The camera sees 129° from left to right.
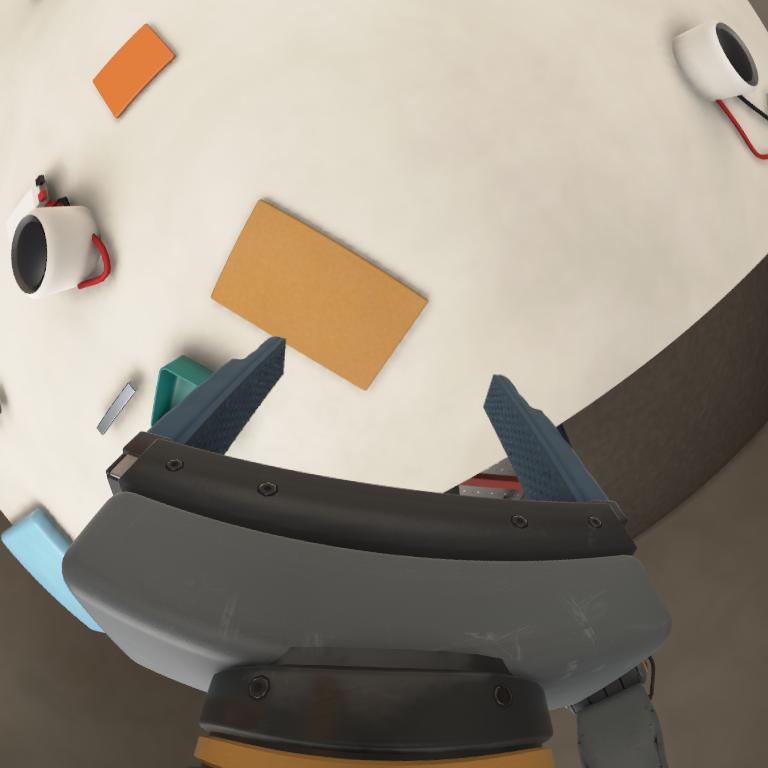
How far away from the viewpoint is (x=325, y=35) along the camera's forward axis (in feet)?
0.78

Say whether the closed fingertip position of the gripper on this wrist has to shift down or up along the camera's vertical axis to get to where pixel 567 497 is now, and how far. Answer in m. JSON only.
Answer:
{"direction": "down", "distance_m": 0.046}

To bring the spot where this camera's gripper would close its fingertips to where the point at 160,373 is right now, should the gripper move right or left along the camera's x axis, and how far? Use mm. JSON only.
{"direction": "left", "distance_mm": 272}

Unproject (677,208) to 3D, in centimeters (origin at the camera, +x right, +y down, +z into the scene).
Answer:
(40.2, -24.0, 30.1)

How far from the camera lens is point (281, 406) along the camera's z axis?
1.385 feet

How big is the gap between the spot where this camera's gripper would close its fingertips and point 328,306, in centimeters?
18.5

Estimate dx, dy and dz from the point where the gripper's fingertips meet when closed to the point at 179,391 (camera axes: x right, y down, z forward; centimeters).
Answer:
(-28.3, 1.7, 20.4)

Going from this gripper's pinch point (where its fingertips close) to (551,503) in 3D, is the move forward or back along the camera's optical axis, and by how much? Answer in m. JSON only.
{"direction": "back", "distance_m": 0.128}

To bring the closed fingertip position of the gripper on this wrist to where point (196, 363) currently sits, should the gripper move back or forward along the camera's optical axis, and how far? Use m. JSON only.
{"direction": "forward", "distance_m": 0.182}

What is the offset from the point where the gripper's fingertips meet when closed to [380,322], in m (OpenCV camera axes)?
(-0.006, -0.061, 0.162)

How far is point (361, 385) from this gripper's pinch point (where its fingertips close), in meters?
0.20

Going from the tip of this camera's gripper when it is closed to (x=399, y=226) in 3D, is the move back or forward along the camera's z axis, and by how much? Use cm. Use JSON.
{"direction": "forward", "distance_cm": 12.8}

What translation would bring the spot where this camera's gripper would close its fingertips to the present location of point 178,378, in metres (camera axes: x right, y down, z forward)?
(-0.280, -0.001, 0.196)

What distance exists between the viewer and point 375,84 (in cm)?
26.8

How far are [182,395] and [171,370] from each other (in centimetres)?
7.6

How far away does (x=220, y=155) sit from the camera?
0.975ft

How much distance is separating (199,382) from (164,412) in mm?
110

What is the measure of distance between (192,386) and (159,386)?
5.2cm

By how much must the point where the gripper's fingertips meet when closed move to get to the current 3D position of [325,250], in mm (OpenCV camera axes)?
(-64, -135, 131)

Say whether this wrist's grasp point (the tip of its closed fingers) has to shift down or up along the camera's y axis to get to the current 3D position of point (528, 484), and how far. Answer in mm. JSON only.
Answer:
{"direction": "down", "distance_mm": 50}
